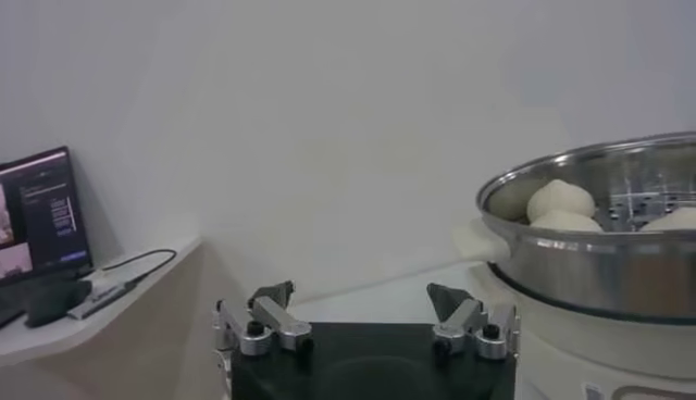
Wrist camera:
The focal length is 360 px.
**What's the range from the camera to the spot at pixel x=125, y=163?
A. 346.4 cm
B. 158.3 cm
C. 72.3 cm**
C.

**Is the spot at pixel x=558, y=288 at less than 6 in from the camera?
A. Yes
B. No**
B.

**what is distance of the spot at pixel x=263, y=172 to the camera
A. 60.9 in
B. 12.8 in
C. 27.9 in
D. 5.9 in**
C.

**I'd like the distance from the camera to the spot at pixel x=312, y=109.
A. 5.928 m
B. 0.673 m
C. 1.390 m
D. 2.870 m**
B.

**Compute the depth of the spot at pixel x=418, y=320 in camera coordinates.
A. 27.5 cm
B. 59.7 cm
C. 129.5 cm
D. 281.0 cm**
B.

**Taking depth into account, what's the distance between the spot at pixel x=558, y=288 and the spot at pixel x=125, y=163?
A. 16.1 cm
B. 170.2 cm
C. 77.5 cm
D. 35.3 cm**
C.

